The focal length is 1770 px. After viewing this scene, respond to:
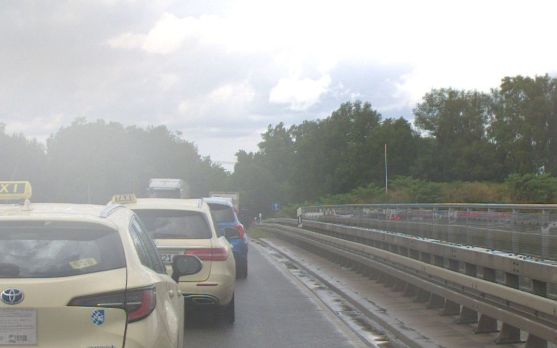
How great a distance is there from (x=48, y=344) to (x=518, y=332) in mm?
7853

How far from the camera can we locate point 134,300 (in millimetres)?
9680

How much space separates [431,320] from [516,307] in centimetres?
492

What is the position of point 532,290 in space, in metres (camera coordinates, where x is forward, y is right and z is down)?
(16.67, 2.38, 1.08)

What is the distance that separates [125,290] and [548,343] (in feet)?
21.4

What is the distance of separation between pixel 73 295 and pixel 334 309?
14.0 meters

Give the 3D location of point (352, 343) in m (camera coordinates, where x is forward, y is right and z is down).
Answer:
(18.23, 0.76, 1.72)

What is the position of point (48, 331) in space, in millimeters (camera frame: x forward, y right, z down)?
(9528, -1239, 842)

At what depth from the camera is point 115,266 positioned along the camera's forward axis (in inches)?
390

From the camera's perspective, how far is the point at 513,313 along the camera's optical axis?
15.5 meters

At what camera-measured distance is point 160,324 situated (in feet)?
31.8

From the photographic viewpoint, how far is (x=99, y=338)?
9545mm

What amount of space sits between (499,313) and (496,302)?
38cm

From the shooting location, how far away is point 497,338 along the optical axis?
17.6 meters

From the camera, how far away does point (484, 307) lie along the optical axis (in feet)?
55.8

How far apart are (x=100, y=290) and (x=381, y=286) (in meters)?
18.0

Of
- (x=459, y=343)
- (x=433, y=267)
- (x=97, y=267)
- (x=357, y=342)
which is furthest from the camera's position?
(x=433, y=267)

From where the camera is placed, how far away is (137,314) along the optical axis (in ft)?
31.5

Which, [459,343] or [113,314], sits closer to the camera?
[113,314]

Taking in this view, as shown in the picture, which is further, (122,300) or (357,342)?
(357,342)

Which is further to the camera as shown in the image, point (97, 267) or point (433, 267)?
point (433, 267)

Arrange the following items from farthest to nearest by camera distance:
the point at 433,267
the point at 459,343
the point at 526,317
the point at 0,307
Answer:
the point at 433,267 > the point at 459,343 > the point at 526,317 > the point at 0,307

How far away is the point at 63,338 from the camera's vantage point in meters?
9.59
